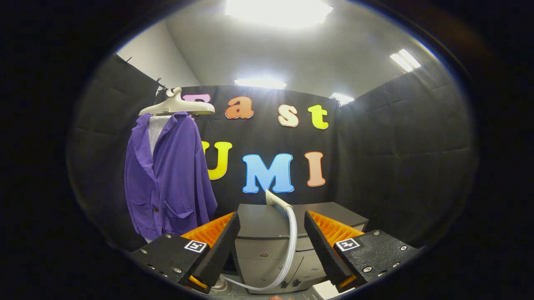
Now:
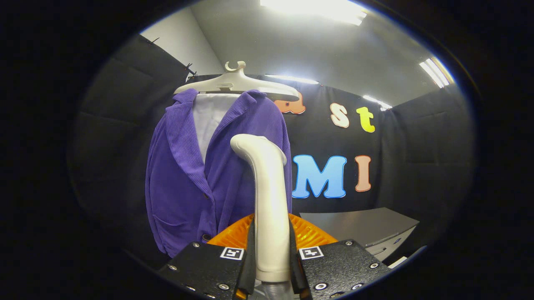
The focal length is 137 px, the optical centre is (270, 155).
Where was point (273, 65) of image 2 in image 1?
[242, 70]
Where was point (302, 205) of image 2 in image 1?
[254, 199]
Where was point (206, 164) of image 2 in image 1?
[153, 163]
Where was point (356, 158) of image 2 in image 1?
[306, 155]
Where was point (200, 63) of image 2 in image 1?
[171, 75]
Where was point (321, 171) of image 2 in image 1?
[268, 168]
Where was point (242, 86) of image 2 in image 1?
[176, 108]
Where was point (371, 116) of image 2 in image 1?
[325, 113]
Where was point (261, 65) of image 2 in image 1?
[231, 71]
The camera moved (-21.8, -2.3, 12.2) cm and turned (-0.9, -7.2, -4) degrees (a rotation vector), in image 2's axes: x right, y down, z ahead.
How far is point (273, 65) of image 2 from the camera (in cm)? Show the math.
In image 1: (242, 70)
Lens distortion: too large to triangulate
Depth ≈ 235.2 cm
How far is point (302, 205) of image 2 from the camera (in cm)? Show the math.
In image 1: (254, 199)
Lens distortion: too large to triangulate
Depth ≈ 74.9 cm
